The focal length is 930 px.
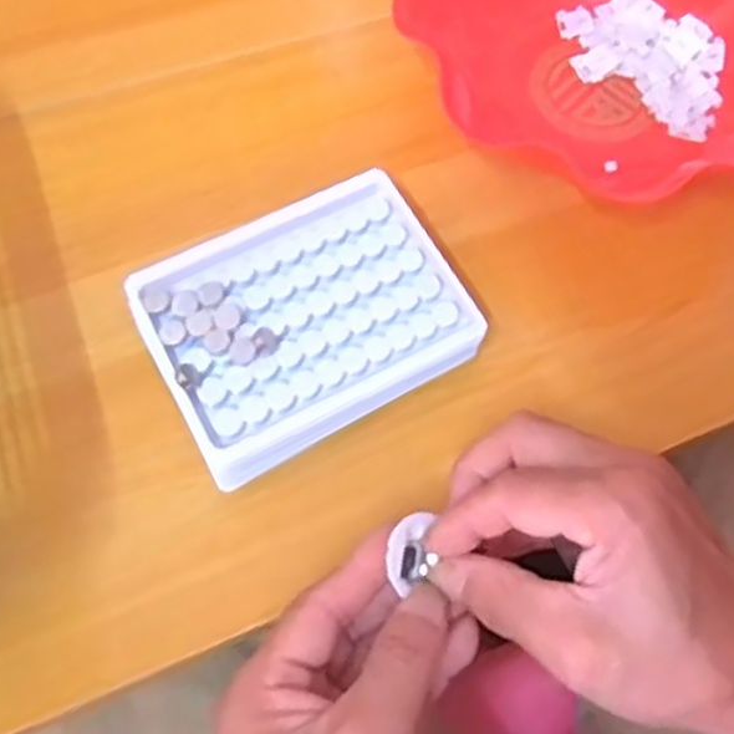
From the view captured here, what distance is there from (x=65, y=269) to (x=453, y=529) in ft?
0.78

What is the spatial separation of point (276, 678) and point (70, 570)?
11.9 centimetres

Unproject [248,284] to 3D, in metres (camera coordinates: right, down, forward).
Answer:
(-0.053, -0.038, 0.417)

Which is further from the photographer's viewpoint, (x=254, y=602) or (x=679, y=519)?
(x=254, y=602)

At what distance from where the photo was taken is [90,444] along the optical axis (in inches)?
16.77

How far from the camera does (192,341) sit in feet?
1.32

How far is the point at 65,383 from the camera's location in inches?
17.28

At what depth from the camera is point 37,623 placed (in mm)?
398

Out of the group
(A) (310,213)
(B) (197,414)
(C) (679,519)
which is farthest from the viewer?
(A) (310,213)

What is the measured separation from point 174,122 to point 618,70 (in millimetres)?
253

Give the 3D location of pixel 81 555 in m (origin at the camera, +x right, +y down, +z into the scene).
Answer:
(-0.118, 0.076, 0.408)

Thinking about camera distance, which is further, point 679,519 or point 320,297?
point 320,297

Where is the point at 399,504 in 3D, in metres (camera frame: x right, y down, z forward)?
(0.015, 0.059, 0.423)

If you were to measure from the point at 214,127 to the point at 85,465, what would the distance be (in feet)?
0.63

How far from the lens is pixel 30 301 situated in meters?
0.46

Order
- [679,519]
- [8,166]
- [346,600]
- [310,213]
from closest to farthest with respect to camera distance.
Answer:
[679,519] < [346,600] < [310,213] < [8,166]

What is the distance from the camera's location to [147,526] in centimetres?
41.2

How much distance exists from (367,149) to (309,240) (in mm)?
92

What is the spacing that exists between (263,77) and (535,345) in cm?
21.7

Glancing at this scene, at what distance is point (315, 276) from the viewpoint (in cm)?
42.1

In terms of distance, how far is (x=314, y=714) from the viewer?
0.33m

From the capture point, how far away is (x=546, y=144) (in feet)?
1.62

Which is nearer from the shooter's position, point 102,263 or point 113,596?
point 113,596
